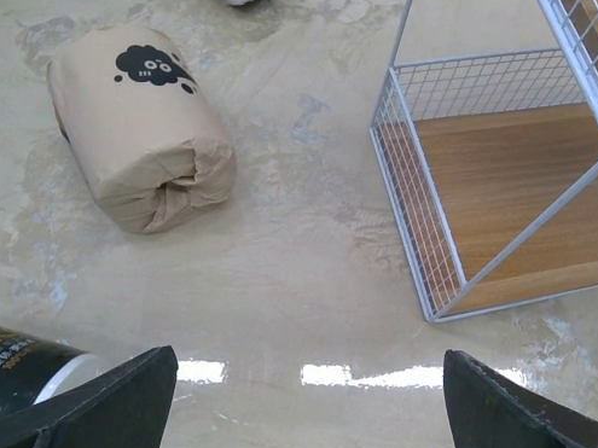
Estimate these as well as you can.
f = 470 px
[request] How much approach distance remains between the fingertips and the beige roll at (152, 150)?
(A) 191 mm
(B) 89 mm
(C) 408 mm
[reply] (A)
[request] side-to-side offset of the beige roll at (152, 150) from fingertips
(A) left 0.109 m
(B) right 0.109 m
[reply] (A)
